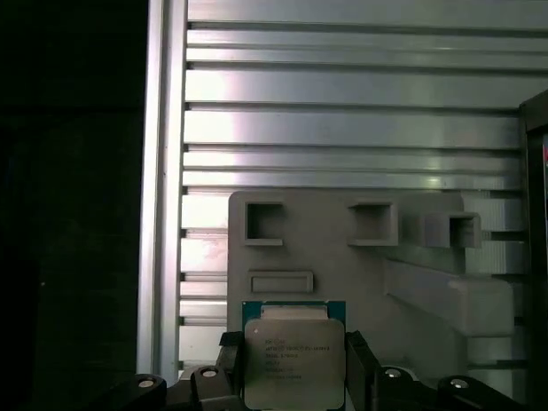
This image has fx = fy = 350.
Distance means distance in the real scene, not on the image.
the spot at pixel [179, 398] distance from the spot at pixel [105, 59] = 131 cm
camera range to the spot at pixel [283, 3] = 34 cm
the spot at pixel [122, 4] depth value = 118 cm
